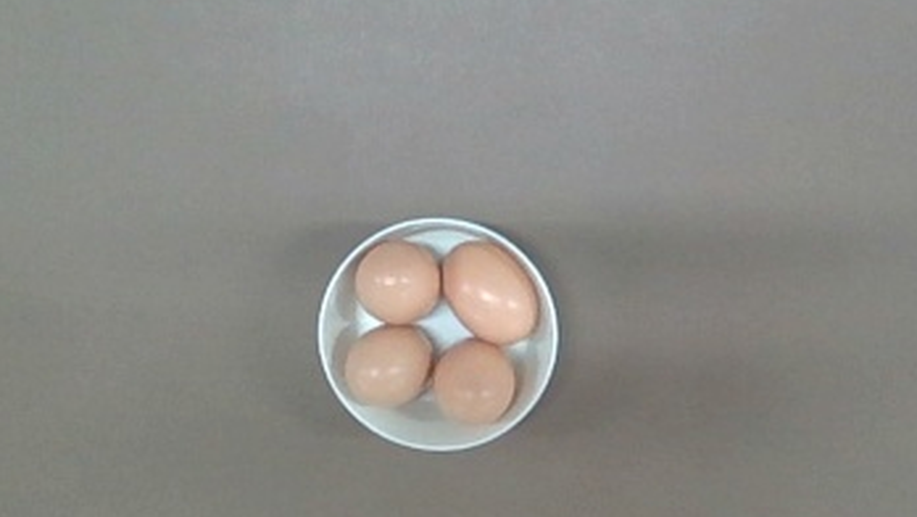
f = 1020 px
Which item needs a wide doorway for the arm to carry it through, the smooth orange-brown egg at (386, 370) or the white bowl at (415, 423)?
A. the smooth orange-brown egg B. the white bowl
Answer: B
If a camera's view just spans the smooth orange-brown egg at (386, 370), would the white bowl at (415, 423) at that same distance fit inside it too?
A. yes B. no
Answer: B
